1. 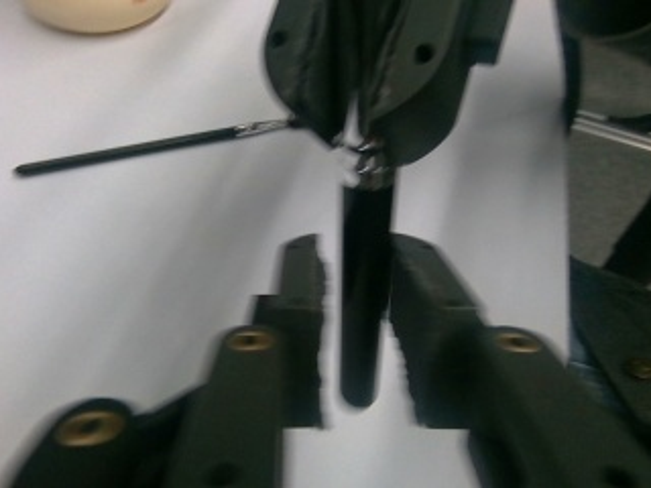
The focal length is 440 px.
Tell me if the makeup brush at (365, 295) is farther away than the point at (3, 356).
No.
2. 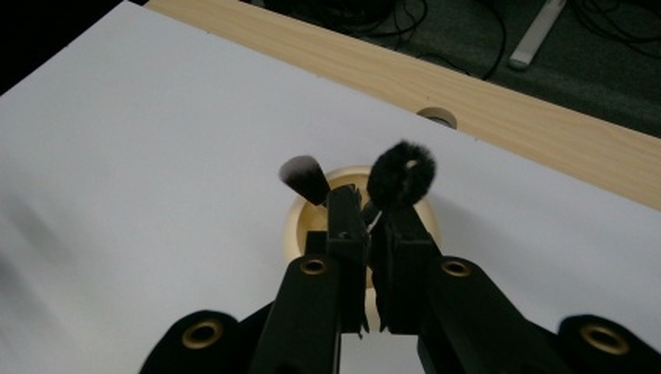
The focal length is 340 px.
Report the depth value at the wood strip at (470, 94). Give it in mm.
392 millimetres.
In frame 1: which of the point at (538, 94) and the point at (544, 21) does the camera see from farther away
The point at (544, 21).
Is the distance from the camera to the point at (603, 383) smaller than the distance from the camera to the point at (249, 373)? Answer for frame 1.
No.
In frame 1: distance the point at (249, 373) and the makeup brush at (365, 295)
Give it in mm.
41 millimetres.
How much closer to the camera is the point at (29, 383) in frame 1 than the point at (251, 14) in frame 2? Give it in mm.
356 millimetres.
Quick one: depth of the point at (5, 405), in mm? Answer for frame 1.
165 millimetres.
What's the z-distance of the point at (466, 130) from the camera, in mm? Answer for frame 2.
368 millimetres.
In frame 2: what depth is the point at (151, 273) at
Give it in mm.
323 millimetres.
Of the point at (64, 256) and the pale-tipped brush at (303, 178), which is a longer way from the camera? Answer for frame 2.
The point at (64, 256).
